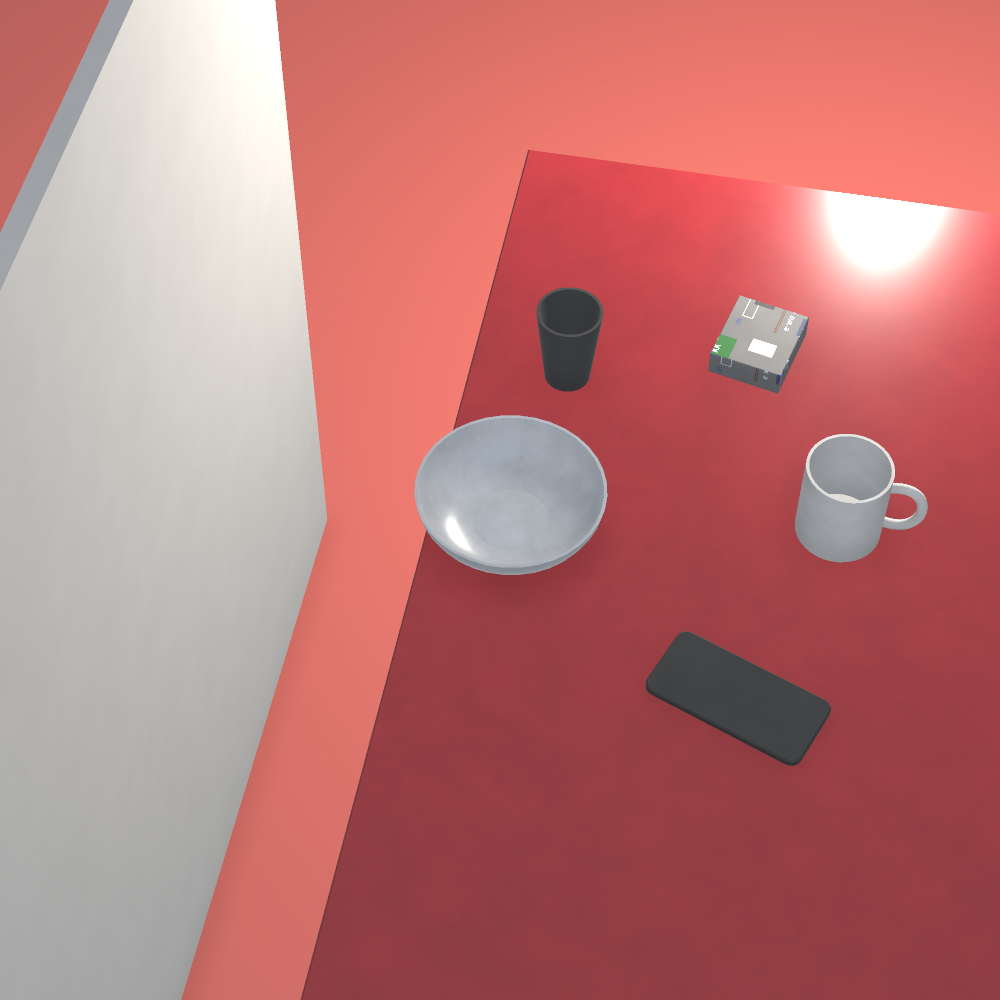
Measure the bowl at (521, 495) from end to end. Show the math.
Physical span ≈ 18.1 cm
Opposite edges: (415, 495), (606, 495)
Apparent span = 606 - 415 = 191 px
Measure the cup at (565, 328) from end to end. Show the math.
Physical span ≈ 10.4 cm
Opposite edges: (553, 387), (575, 288)
Apparent span = sqrt((575 - 553)^2 + (387 - 288)^2) = 101 px
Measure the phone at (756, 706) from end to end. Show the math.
Physical span ≈ 15.5 cm
Opposite edges: (661, 659), (815, 736)
Apparent span = sqrt((815 - 661)^2 + (736 - 659)^2) = 172 px
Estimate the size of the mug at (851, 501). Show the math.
Physical span ≈ 11.1 cm
Opposite edges: (816, 444), (877, 543)
Apparent span = sqrt((877 - 816)^2 + (543 - 444)^2) = 116 px
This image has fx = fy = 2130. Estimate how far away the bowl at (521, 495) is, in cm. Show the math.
Depth = focal length * physical span / apparent span = 2130 * 18.1 / 191 = 201.8 cm
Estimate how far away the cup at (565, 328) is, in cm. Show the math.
Depth = focal length * physical span / apparent span = 2130 * 10.4 / 101 = 219.3 cm
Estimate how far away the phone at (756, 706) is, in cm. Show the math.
Depth = focal length * physical span / apparent span = 2130 * 15.5 / 172 = 191.9 cm
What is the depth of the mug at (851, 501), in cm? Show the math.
Depth = focal length * physical span / apparent span = 2130 * 11.1 / 116 = 203.8 cm
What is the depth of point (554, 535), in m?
2.032
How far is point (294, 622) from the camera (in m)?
2.893
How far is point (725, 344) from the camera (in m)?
2.150
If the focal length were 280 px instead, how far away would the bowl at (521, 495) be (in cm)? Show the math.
Depth = focal length * physical span / apparent span = 280 * 18.1 / 191 = 26.5 cm
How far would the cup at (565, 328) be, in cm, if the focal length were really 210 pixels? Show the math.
Depth = focal length * physical span / apparent span = 210 * 10.4 / 101 = 21.6 cm
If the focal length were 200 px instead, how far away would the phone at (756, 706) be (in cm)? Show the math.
Depth = focal length * physical span / apparent span = 200 * 15.5 / 172 = 18.0 cm
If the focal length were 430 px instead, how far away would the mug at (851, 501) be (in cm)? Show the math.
Depth = focal length * physical span / apparent span = 430 * 11.1 / 116 = 41.1 cm
